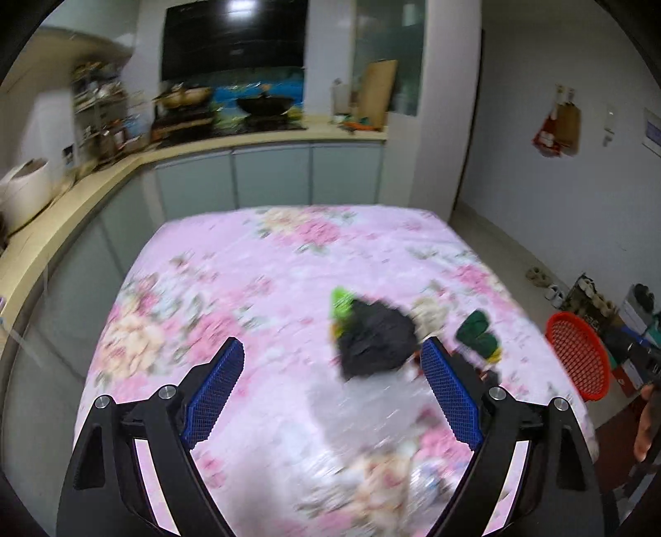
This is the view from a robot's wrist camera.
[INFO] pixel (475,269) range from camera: 417 millimetres
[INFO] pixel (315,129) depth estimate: 1124 millimetres
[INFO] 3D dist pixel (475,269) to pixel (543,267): 1911 millimetres
